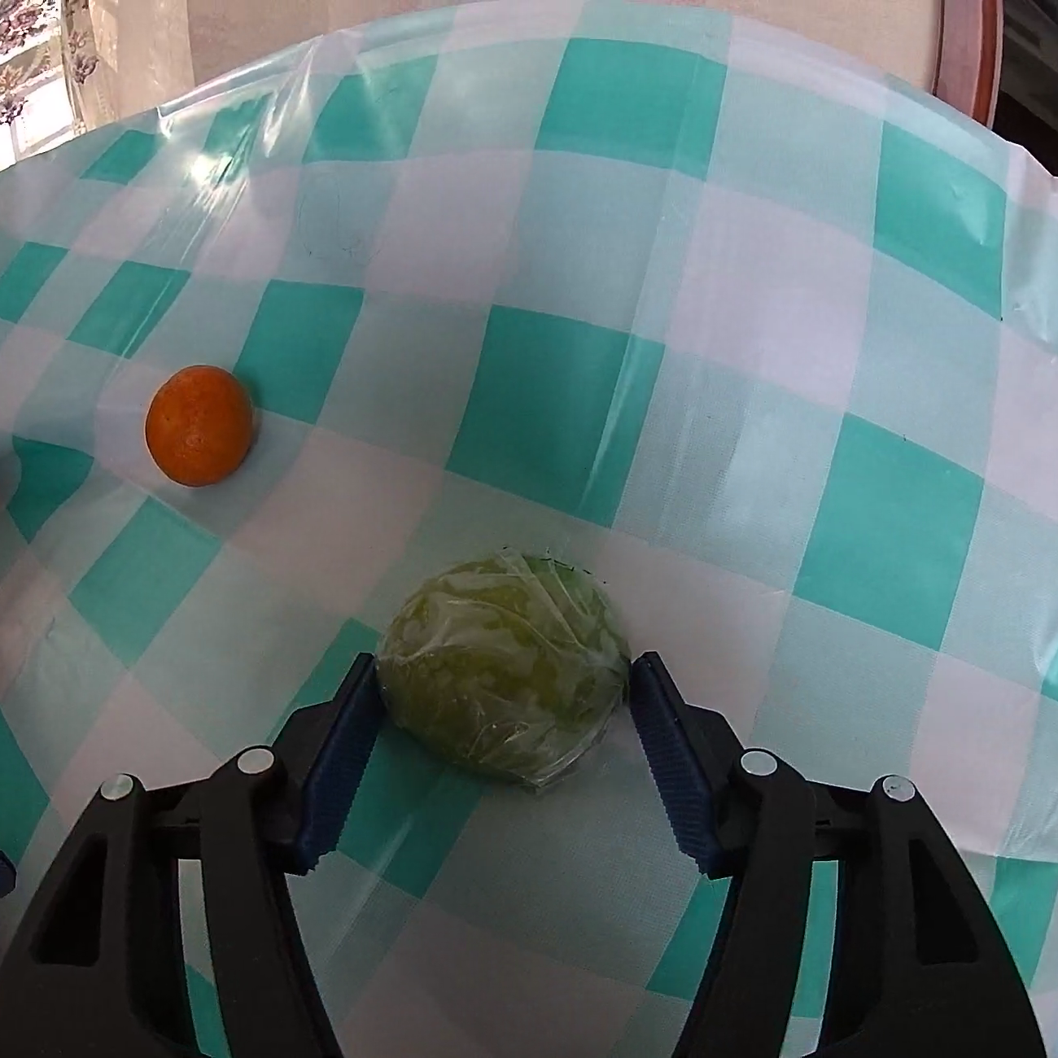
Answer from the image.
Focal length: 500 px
1. In top-left-origin pixel coordinates, is the y of the green fruit at 503,662 minus the y of the small round orange fruit at 200,413 negative or positive?
positive
2. Which of the image's two halves, left or right, should you print if you want the small round orange fruit at 200,413 in the print?
left
3. Between the claim that the green fruit at 503,662 is further left than the small round orange fruit at 200,413 and the claim that the small round orange fruit at 200,413 is further left than the green fruit at 503,662, which is correct, the first claim or the second claim?
the second claim
4. A rope from the camera is just long enough to reach the small round orange fruit at 200,413. Would it reach the green fruit at 503,662 too?
yes
5. Were the photo printed and hung upside down on a wall, which of the small round orange fruit at 200,413 or the green fruit at 503,662 would be seen nearer the floor?
the small round orange fruit
